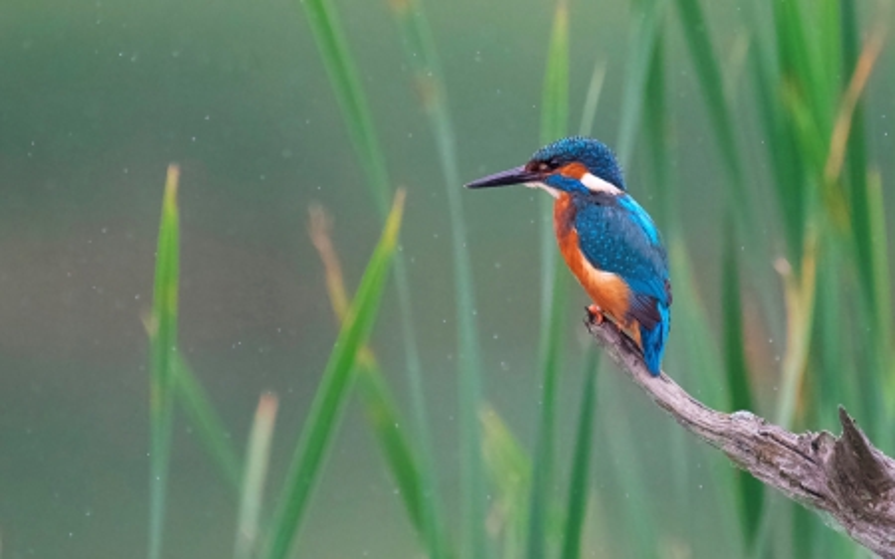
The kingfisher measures 52 mm across.
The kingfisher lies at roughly 962 mm from the camera.
